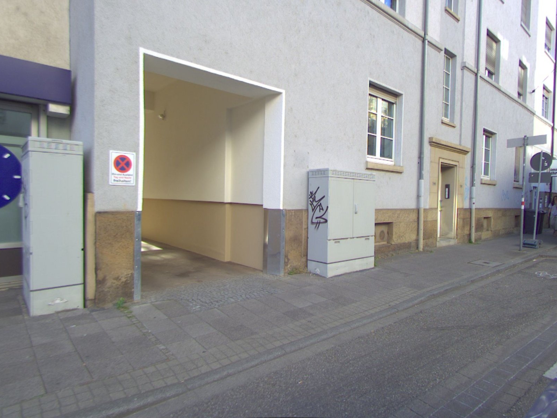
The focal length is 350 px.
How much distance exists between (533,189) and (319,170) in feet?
48.8

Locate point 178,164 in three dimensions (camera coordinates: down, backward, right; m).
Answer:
(-1.07, -8.84, -2.54)

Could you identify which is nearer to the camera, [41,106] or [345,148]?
[41,106]

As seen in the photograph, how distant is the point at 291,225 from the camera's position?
6138 mm

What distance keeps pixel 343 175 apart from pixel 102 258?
3.98 metres

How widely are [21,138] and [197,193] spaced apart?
143 inches

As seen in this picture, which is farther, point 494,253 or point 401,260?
point 494,253

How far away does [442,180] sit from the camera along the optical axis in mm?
10853

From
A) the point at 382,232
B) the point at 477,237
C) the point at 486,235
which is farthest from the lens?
the point at 486,235

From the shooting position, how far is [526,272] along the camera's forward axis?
7.05 metres

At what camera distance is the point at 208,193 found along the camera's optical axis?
765 cm

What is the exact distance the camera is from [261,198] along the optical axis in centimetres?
643

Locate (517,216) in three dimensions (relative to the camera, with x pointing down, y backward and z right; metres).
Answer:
(0.30, -14.79, 10.45)

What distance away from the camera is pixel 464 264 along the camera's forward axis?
24.0 feet

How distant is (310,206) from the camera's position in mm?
6295

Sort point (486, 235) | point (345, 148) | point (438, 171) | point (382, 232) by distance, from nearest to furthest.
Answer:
point (345, 148) < point (382, 232) < point (438, 171) < point (486, 235)

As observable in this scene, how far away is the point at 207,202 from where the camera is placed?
7.89 m

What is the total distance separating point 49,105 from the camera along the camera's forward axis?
466 cm

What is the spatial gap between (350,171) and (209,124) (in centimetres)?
328

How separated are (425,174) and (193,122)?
6187 mm

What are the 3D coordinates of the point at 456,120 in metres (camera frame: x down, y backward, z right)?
(-2.58, -10.30, 5.40)

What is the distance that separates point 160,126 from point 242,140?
3882mm

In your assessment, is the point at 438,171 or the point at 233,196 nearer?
the point at 233,196
